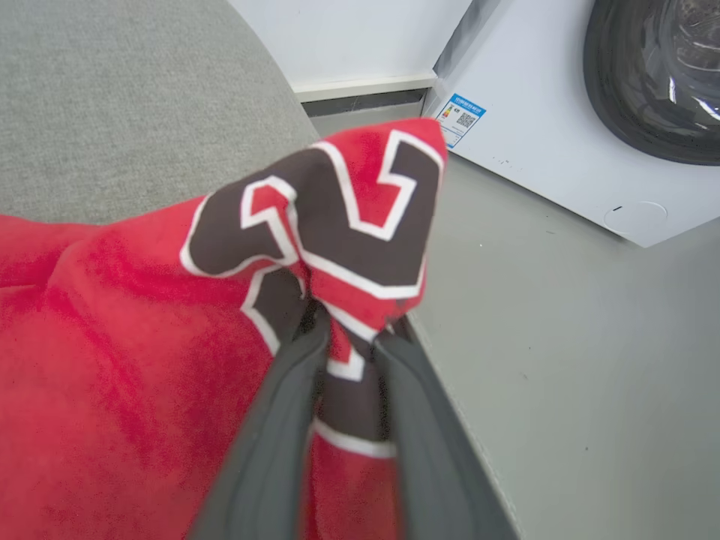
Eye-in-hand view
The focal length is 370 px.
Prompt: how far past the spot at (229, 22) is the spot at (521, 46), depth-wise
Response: Approximately 299 mm

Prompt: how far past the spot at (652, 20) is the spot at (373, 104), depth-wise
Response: Approximately 288 mm

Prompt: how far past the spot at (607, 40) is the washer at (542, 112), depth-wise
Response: Approximately 130 mm

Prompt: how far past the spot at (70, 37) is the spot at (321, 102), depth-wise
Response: Approximately 463 mm

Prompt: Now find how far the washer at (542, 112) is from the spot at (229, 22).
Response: Approximately 527 mm

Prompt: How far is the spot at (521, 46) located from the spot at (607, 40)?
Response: Approximately 115 mm

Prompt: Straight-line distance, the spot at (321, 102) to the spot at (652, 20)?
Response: Approximately 468 mm

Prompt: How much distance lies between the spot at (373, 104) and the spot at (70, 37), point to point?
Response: Approximately 596 mm

